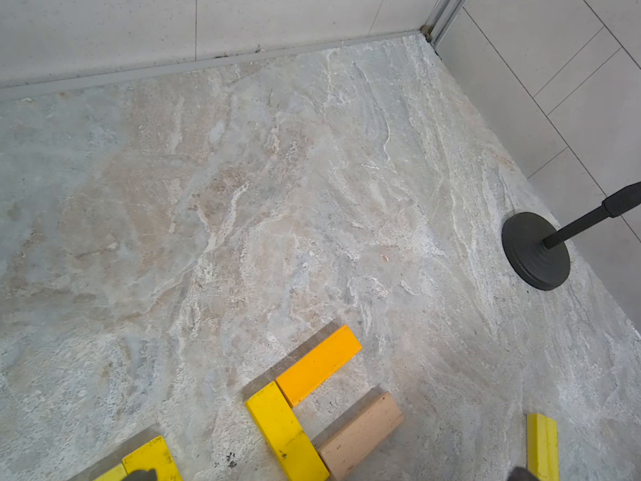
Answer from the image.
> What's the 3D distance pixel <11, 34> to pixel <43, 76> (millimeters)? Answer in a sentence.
A string stretched from pixel <11, 34> to pixel <43, 76> would measure 41 millimeters.
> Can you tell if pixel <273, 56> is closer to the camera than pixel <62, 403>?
no
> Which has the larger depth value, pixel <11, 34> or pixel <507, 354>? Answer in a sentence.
Of pixel <11, 34> and pixel <507, 354>, the more distant from the viewpoint is pixel <507, 354>.
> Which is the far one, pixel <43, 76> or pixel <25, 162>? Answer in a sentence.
Comparing pixel <25, 162> and pixel <43, 76>, the more distant object is pixel <43, 76>.
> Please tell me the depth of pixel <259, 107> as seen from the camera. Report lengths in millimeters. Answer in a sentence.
From the viewpoint of this photo, pixel <259, 107> is 462 millimeters away.
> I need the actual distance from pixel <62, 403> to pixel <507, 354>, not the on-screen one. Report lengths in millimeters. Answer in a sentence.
The 3D distance between pixel <62, 403> and pixel <507, 354> comes to 453 millimeters.
